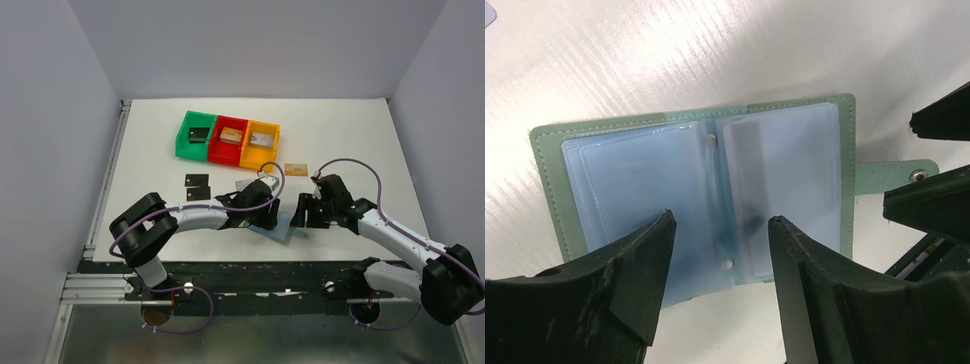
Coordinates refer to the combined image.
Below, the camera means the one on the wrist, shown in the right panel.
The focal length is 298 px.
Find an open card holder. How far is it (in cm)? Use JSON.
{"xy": [788, 167], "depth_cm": 16.3}
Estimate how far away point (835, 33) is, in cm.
16.9
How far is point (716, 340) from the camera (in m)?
0.183
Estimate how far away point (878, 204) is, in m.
0.206
